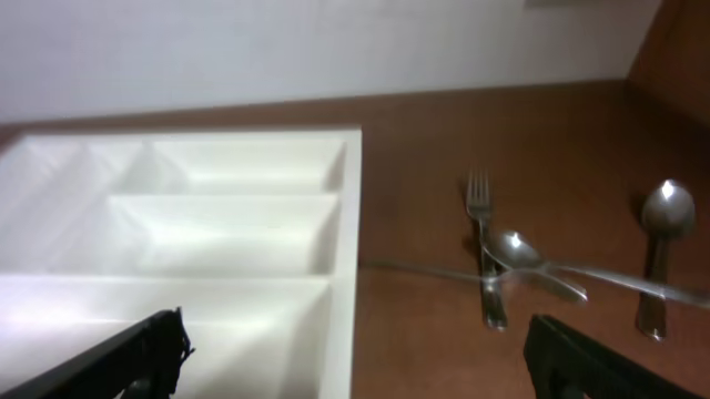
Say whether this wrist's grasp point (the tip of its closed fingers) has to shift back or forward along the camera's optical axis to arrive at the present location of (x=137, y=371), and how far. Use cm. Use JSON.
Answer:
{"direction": "back", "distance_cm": 1.9}

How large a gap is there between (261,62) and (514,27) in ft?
1.366

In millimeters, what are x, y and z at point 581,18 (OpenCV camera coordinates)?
(377, -295, 583)

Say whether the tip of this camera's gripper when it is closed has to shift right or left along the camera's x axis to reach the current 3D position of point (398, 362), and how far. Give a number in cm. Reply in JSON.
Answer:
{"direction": "right", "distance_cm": 3.6}

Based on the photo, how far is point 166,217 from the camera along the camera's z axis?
0.372m

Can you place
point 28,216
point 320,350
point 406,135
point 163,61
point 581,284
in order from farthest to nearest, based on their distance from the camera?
point 163,61 > point 406,135 > point 28,216 > point 581,284 > point 320,350

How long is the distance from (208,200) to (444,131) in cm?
34.3

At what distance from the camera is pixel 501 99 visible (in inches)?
23.94

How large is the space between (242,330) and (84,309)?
0.452 feet

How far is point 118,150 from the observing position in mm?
433

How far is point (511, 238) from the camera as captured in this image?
1.173 feet

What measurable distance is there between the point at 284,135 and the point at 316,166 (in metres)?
0.054

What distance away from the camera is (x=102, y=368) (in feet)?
0.215

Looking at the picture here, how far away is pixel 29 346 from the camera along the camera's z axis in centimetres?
29.1

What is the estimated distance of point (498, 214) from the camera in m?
0.394

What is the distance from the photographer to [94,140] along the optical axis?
44.6 cm

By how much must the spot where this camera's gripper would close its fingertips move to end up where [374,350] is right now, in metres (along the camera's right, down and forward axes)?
(0.018, 0.085, 0.187)

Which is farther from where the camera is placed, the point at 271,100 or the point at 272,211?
the point at 271,100

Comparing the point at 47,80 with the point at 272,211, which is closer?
the point at 272,211

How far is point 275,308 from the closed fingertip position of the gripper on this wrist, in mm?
214

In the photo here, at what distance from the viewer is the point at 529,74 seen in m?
0.639

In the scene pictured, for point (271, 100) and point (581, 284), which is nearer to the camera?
point (581, 284)

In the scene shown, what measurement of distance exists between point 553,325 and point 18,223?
0.469m

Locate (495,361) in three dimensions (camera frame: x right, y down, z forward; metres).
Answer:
(0.109, 0.124, 0.271)

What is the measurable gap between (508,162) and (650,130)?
24.2 centimetres

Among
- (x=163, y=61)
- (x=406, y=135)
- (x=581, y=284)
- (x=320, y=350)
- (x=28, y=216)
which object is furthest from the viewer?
(x=163, y=61)

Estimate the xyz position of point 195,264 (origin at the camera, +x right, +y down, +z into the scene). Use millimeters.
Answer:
(-152, 65, 350)
